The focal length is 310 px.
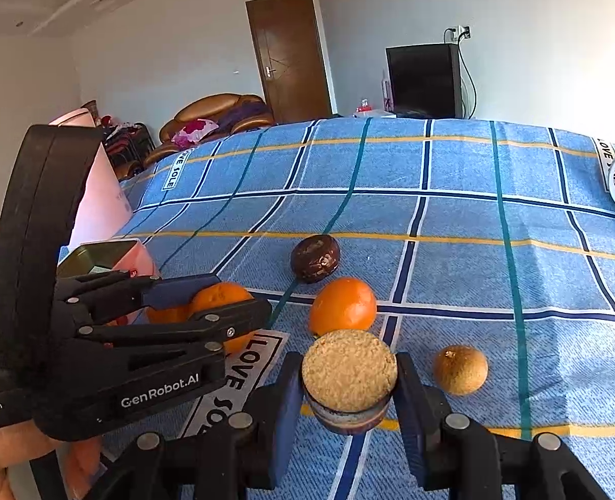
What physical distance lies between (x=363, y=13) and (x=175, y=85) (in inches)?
101.72

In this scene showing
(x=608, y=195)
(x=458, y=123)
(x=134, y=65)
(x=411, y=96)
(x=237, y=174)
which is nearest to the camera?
(x=608, y=195)

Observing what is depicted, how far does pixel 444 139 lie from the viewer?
314mm

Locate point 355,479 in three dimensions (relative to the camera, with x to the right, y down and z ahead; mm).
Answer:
(18, 99, 108)

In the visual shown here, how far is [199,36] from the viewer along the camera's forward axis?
128.56 inches

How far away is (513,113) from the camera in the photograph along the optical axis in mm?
1096

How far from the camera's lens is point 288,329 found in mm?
194

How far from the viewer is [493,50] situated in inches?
41.22

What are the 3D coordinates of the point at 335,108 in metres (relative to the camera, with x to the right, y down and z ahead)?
(0.354, -2.072, 4.239)

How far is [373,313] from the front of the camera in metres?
0.17

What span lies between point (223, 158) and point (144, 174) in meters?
0.22

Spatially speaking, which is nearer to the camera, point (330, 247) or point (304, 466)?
point (304, 466)

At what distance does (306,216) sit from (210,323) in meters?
0.19

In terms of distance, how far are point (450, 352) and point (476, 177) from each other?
0.23 meters

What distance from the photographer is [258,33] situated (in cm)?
346.8

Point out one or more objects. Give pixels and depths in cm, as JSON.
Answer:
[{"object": "pink kettle", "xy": [100, 194], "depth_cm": 40.8}]

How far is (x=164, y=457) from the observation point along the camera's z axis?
2.35 inches
